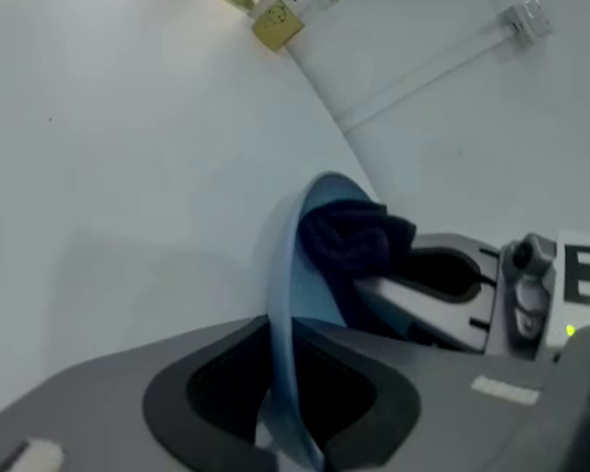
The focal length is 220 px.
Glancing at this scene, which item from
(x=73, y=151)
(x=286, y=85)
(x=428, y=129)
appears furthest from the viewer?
(x=428, y=129)

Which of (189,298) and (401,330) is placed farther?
(401,330)

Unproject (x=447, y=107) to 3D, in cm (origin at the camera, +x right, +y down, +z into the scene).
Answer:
(33.2, -26.2, 37.8)

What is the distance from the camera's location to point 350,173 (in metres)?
0.368

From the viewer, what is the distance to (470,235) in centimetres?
48.8

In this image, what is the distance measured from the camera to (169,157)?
0.365 ft

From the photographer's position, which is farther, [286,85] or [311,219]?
[286,85]

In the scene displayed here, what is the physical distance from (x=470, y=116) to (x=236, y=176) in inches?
20.40

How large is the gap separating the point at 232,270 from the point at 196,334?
0.047 metres

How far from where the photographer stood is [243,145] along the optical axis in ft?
0.553

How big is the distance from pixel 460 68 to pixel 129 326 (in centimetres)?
61.4

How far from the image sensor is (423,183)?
475 mm

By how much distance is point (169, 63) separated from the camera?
127 mm

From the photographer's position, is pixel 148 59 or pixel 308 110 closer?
pixel 148 59

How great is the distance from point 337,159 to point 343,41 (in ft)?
0.965

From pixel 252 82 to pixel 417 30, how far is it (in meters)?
0.400

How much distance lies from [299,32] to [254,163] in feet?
1.479

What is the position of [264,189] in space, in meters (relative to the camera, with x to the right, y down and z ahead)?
(-0.025, -0.037, 0.172)

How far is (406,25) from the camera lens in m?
0.312

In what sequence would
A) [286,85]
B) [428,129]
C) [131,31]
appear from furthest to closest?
[428,129] → [286,85] → [131,31]

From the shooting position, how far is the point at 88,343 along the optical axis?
0.196 feet

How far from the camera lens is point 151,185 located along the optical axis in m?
0.099

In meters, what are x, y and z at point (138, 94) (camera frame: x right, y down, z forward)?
(-0.098, -0.088, 0.102)
